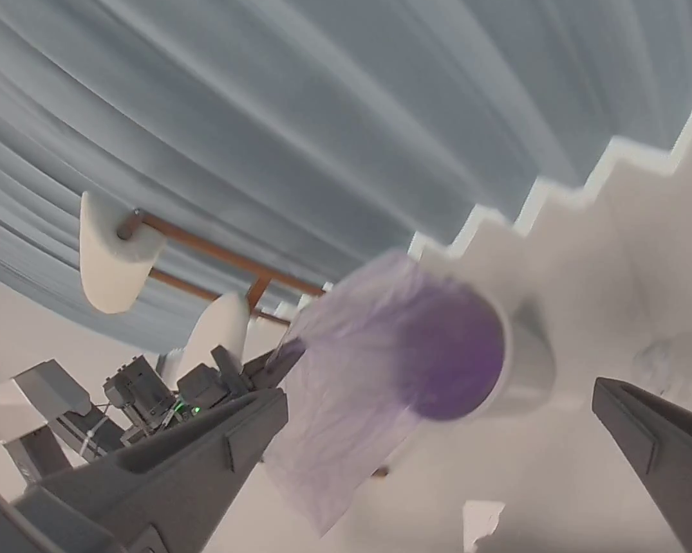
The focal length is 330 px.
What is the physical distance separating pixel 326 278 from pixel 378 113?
0.586 m

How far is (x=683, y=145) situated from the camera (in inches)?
15.58

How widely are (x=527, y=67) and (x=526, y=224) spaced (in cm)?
38.7

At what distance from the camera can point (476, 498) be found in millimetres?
570

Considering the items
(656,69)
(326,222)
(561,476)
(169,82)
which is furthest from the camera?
(326,222)

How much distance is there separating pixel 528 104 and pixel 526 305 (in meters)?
0.406

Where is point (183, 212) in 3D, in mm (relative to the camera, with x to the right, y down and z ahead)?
(-454, -161, 905)

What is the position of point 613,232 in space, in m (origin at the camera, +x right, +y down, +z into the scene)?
(0.510, -0.074, 0.505)

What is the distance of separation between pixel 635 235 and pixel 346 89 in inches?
24.58

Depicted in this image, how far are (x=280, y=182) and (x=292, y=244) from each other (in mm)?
230

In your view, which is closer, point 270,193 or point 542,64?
point 542,64

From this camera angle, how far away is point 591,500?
400mm

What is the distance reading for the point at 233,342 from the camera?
66.8cm

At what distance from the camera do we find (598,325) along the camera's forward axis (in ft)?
1.602

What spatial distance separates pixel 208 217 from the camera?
900 mm

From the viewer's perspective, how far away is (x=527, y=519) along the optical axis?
0.474 meters

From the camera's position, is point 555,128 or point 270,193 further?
point 270,193

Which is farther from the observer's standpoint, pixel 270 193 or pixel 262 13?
pixel 270 193

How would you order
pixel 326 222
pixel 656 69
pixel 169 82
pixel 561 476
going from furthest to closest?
1. pixel 326 222
2. pixel 169 82
3. pixel 561 476
4. pixel 656 69

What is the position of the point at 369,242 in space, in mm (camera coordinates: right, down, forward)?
(62, -90, 890)

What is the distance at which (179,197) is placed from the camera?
0.844m

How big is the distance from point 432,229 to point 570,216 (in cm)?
33.0

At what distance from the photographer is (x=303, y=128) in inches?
23.44
